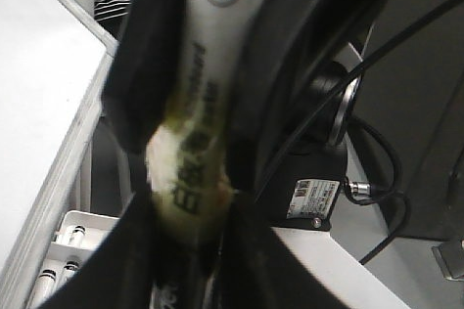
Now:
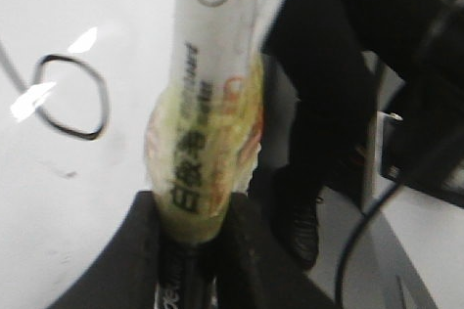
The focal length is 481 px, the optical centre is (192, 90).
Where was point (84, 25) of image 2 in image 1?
out of view
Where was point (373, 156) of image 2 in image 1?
hidden
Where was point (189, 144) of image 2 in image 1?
moved
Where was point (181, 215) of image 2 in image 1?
moved
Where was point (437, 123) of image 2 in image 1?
[264, 162]
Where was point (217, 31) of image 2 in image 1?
moved
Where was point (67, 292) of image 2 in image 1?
on the gripper
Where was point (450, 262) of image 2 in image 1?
hidden
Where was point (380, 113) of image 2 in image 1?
hidden
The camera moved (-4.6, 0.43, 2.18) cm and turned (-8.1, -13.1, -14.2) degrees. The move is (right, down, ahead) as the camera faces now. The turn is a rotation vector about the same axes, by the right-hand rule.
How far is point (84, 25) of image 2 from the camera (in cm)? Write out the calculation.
Match in image 1: out of view, so can't triangulate
Depth by eye ≈ 24.4 cm
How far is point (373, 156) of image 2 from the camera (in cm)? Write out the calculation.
Match in image 1: hidden, so can't triangulate
Depth by eye ≈ 44.4 cm
